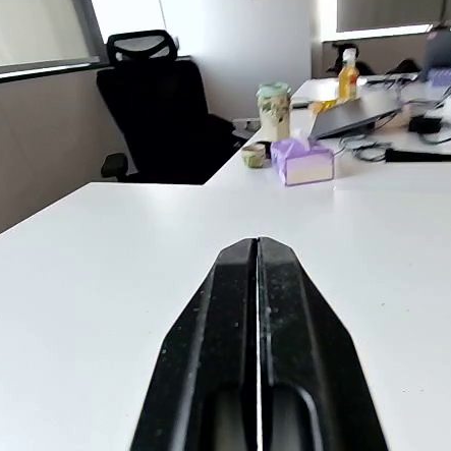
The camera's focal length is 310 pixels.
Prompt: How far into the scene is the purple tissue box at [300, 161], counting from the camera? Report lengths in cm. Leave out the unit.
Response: 56.3

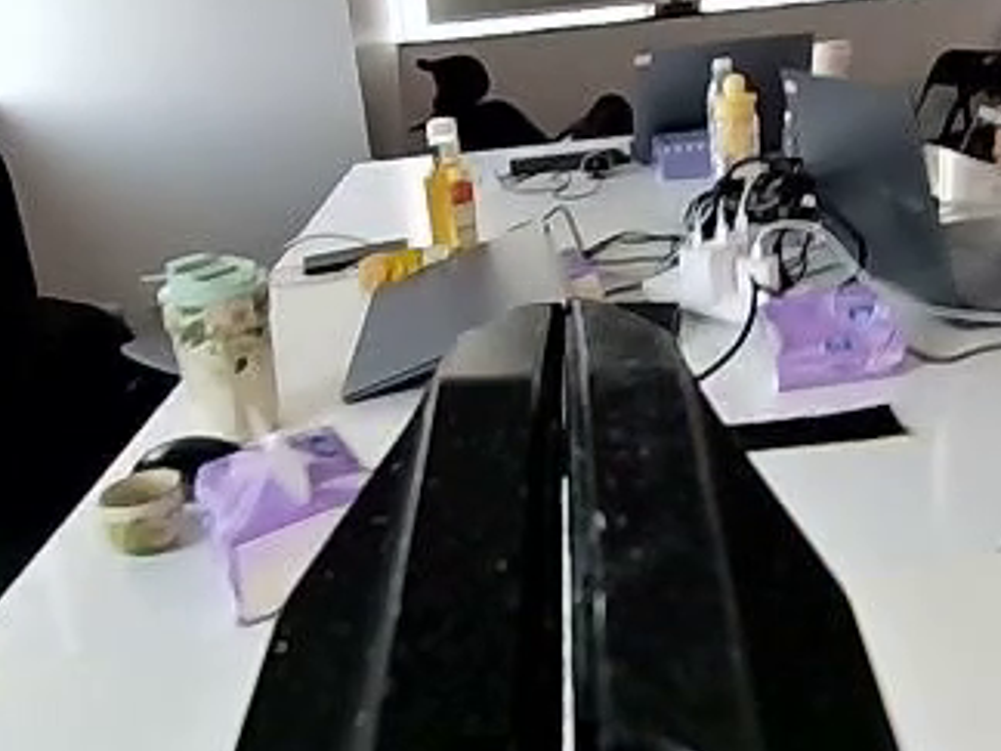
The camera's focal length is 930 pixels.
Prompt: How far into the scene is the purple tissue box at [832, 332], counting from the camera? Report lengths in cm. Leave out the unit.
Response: 80.3

